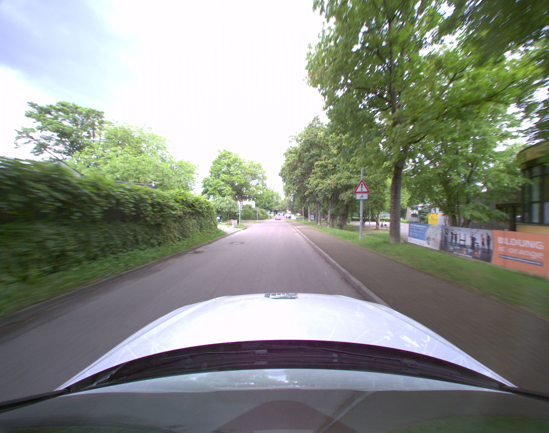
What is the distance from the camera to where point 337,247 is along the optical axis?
8849 millimetres

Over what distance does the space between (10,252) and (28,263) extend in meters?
0.36

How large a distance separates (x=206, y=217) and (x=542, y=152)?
1385 cm

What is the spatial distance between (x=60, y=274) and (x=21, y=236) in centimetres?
100

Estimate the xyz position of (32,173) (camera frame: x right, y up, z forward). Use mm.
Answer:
(-4940, 838, 4128)

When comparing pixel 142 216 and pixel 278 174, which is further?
pixel 278 174

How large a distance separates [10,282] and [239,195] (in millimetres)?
40620

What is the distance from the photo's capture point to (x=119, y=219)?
21.5 ft

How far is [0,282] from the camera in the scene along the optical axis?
3.56m

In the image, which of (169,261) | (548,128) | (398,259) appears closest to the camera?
(548,128)

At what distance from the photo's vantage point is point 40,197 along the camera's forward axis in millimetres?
4288

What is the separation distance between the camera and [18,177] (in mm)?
3880

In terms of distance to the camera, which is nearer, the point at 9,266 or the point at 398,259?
the point at 9,266

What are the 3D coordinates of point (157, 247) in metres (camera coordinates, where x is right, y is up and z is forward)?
(-4.56, -1.18, 7.77)

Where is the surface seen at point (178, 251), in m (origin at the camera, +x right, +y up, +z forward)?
(-3.93, -1.41, 8.08)

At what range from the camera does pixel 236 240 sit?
41.8ft

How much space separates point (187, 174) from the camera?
111 feet

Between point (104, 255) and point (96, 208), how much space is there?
128 centimetres

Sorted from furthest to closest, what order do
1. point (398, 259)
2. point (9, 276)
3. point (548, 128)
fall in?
point (398, 259), point (548, 128), point (9, 276)

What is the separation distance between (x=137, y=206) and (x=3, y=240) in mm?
3452

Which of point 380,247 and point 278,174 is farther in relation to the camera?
point 278,174

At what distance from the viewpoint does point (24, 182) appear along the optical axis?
157 inches

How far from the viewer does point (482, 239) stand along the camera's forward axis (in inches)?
451
